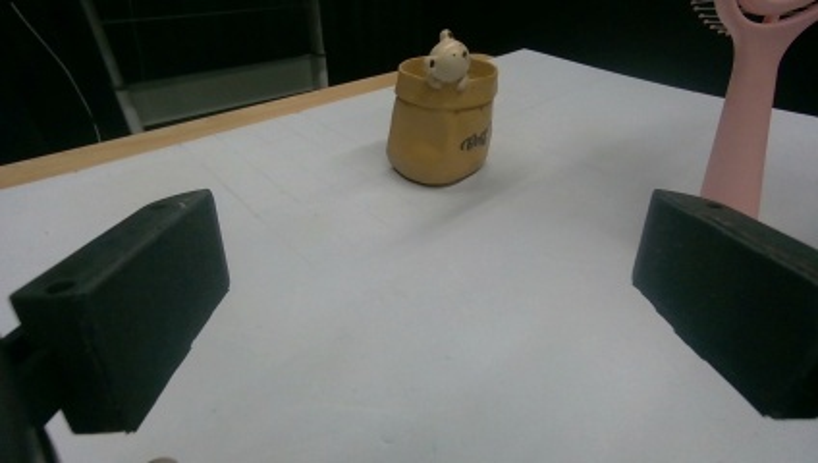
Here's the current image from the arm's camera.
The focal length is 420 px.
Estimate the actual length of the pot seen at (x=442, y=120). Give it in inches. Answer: 4.1 inches
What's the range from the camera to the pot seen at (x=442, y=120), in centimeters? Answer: 29.1 centimeters
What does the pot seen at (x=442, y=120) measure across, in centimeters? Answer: 7.3 centimeters
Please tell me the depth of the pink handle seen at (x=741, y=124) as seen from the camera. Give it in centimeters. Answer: 22.6 centimeters
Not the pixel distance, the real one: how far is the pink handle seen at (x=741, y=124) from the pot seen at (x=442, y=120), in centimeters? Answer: 17.2 centimeters
